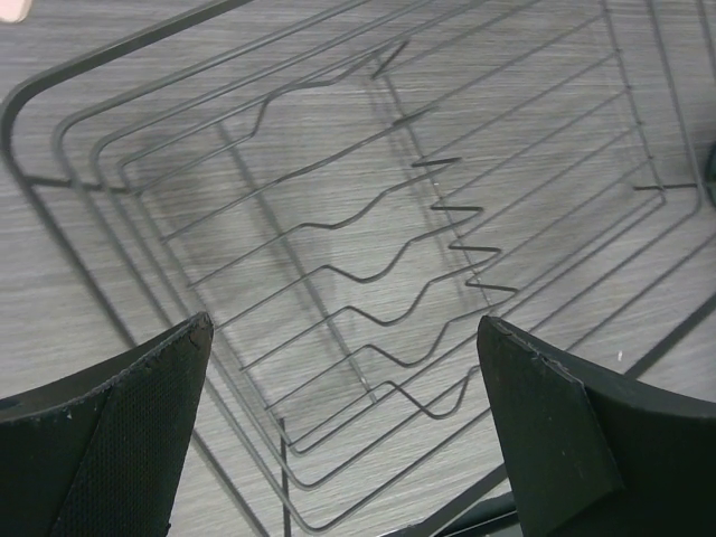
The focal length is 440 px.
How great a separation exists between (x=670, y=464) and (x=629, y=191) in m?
0.39

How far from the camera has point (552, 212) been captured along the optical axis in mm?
359

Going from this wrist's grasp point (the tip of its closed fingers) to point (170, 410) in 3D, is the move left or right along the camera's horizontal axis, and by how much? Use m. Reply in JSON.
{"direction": "left", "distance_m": 0.046}

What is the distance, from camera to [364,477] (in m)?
0.33

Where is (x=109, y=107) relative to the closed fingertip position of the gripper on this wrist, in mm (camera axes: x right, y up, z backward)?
(-119, 98, -63)

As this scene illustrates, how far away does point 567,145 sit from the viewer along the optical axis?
357mm

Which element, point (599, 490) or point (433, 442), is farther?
point (433, 442)

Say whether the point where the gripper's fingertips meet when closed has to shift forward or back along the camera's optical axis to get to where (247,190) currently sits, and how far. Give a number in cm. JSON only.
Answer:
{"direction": "forward", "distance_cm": 13.0}

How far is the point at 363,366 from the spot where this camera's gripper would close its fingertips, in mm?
176

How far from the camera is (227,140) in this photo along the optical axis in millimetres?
272

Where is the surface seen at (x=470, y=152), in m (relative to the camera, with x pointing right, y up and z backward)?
(0.083, 0.089, -0.328)

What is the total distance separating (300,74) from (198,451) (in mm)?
250

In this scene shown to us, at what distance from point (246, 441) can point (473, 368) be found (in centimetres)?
18.2

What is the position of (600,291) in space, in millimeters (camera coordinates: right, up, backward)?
(213, -18, -385)

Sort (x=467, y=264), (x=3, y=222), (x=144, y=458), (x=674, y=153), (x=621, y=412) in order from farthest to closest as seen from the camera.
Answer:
(x=674, y=153) > (x=467, y=264) > (x=3, y=222) > (x=144, y=458) > (x=621, y=412)

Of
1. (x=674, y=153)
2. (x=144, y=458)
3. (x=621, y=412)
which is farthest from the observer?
(x=674, y=153)

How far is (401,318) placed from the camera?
0.32m

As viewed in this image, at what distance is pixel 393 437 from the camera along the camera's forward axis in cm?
33.2

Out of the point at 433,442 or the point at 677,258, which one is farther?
the point at 677,258

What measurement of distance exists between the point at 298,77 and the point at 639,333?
1.229 ft

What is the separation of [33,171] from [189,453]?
0.19 m

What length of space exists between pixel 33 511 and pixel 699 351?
0.55 meters

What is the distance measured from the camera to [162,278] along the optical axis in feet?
0.83

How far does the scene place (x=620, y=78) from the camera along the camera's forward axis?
0.37 meters

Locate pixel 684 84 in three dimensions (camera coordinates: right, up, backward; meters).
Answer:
(0.294, 0.169, -0.392)

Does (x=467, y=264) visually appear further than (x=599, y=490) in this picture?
Yes

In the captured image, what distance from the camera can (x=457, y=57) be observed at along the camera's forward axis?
317 mm
